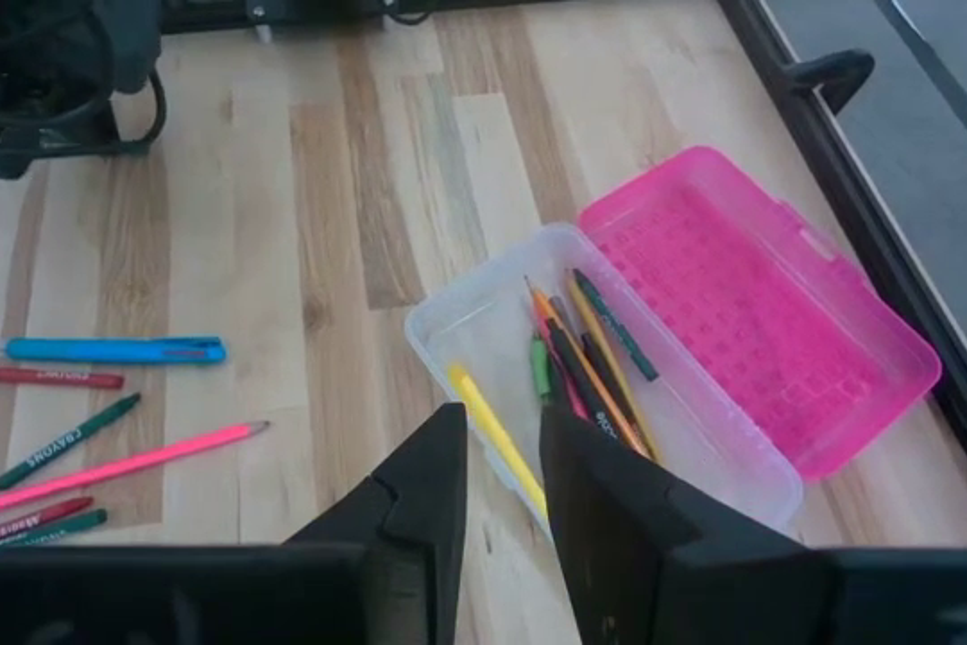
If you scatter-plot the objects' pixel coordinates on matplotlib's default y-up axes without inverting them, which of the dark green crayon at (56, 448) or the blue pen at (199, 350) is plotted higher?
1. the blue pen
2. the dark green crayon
2
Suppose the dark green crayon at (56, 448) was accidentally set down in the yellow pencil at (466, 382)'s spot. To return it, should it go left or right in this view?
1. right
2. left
2
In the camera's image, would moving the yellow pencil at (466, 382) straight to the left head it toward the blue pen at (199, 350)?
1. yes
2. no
1
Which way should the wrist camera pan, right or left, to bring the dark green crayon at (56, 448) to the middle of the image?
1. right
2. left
2
